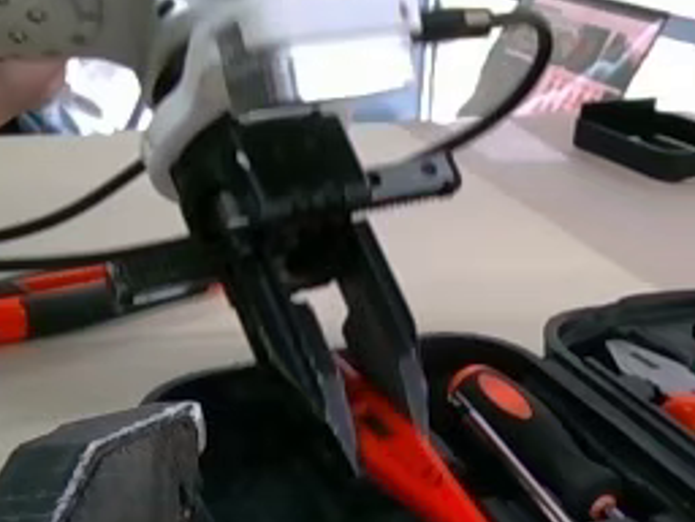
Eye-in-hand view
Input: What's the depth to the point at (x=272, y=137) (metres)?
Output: 0.324 m.
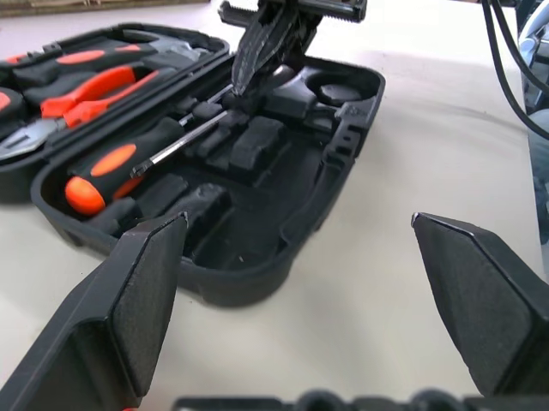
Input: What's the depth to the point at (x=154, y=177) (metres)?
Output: 0.191 m.
